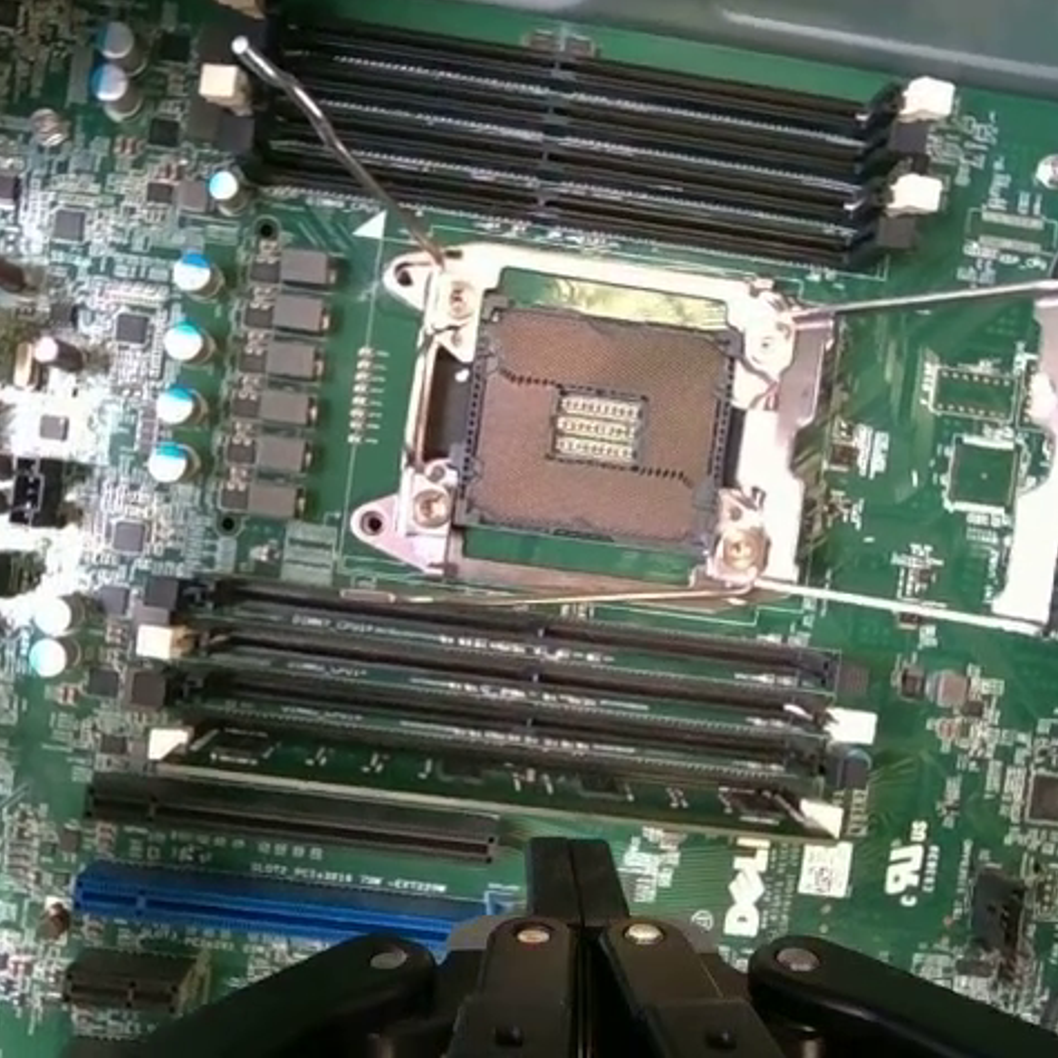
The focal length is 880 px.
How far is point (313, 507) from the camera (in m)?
0.200
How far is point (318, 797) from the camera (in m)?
0.200
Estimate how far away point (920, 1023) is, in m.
0.085
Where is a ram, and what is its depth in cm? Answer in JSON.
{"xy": [485, 784], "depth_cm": 18.2}
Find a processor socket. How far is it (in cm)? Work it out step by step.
Position in the image: (599, 418)
Endpoints: (472, 412), (724, 440)
Span in pixels = √((724 - 472)² + (440 - 412)²) = 254 px
True span ≈ 5.8 cm
Distance = focal length · true span / span in pixels = 880 · 5.8 / 254 = 20.1 cm
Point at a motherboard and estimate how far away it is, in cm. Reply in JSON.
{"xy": [951, 414], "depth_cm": 20.7}
